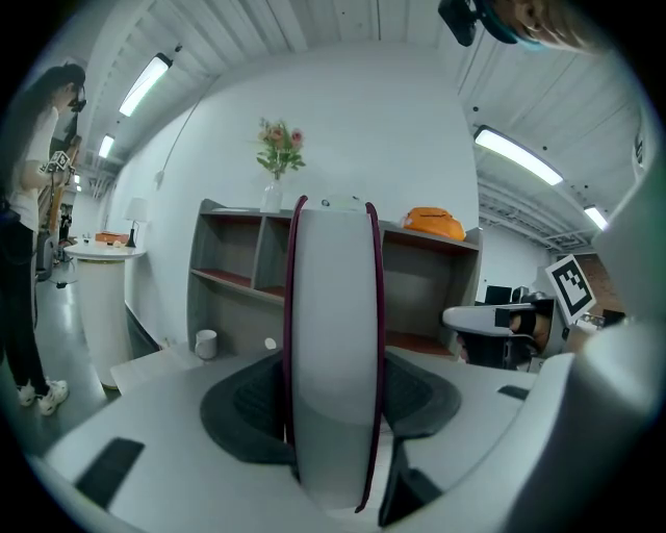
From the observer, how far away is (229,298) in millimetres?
567

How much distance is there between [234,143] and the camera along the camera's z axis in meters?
0.607

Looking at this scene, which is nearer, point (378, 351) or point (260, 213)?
point (378, 351)

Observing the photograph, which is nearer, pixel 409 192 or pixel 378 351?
pixel 378 351

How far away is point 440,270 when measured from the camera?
0.437 metres

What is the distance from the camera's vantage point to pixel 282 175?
524 millimetres

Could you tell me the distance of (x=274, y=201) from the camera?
1.483ft

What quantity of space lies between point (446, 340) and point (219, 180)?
1117 millimetres

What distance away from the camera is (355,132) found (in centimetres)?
48.6

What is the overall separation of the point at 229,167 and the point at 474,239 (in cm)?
100.5

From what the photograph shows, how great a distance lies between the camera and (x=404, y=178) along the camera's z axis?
1.498ft

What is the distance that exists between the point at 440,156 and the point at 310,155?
1.576 ft

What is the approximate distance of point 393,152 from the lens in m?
0.463

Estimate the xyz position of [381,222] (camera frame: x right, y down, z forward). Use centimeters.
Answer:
(14.5, -14.0, 45.7)

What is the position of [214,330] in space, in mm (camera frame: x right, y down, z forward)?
(-531, 279, 578)

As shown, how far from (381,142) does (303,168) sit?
30.3cm

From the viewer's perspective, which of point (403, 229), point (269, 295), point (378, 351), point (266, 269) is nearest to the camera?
point (378, 351)

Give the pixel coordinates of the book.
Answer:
[333, 344]
